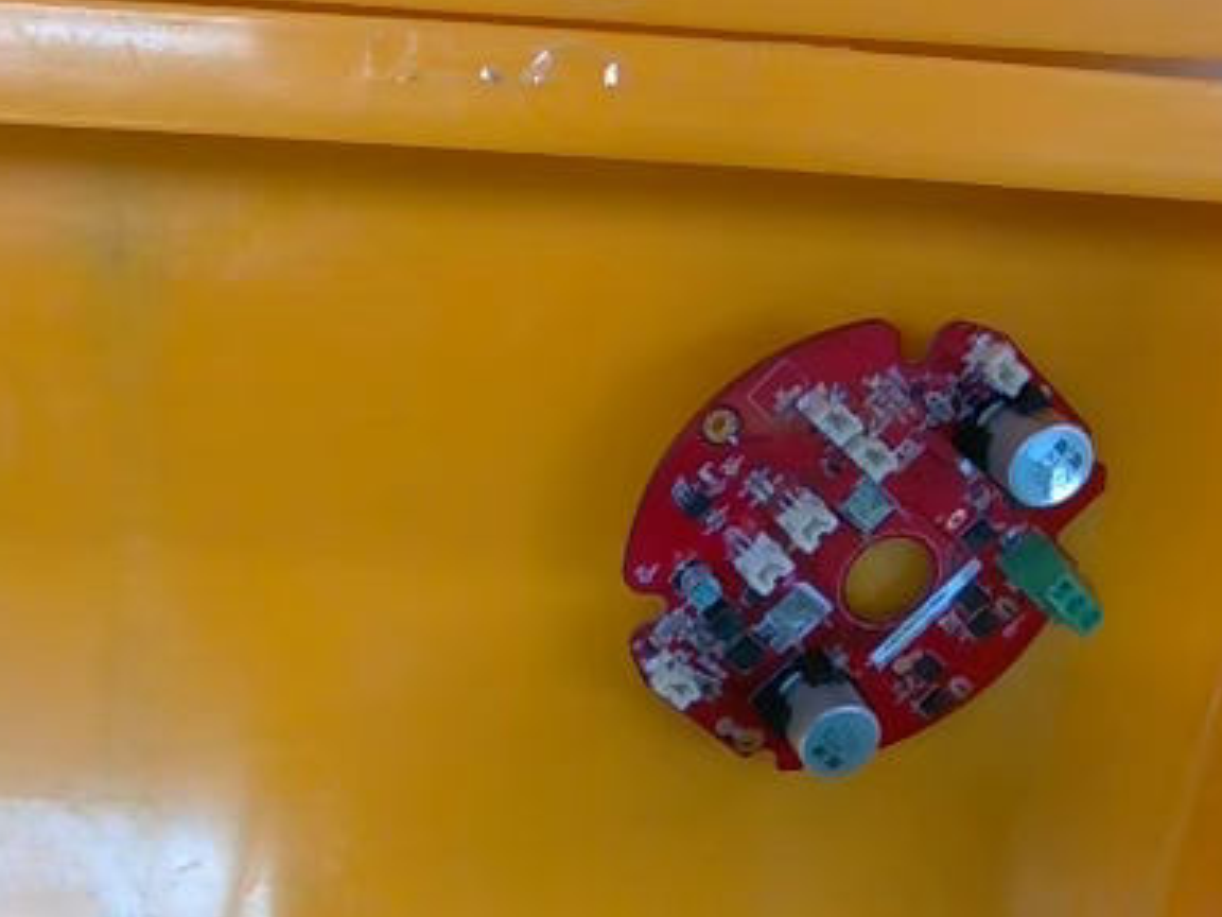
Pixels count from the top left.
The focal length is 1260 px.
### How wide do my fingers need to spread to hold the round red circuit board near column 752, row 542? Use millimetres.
Somewhere near 91 mm.

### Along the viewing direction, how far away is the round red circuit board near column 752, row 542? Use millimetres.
About 227 mm.

